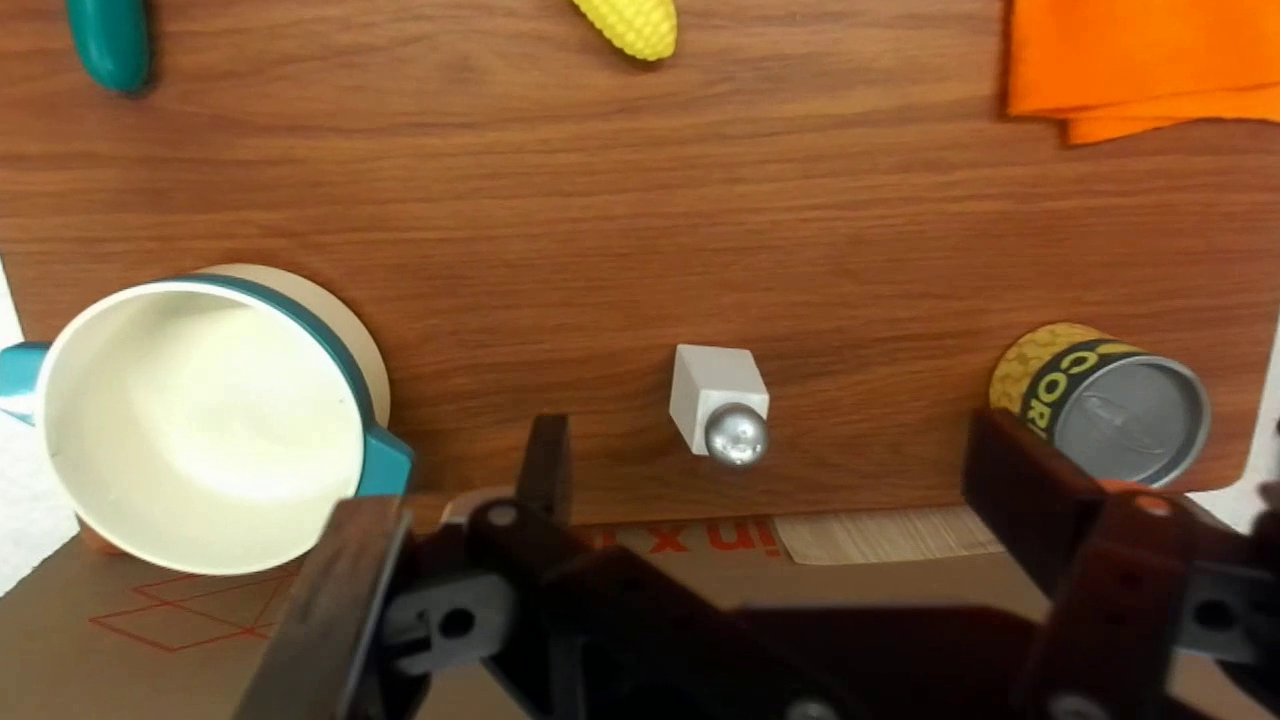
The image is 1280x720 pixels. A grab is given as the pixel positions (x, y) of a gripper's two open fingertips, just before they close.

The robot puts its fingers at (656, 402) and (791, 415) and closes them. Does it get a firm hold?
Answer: Yes

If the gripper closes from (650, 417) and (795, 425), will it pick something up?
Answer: Yes

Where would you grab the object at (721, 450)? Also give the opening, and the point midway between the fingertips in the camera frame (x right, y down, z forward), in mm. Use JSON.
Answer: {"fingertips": [[724, 474], [726, 337]], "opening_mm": 60, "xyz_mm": [34, 18, 298]}

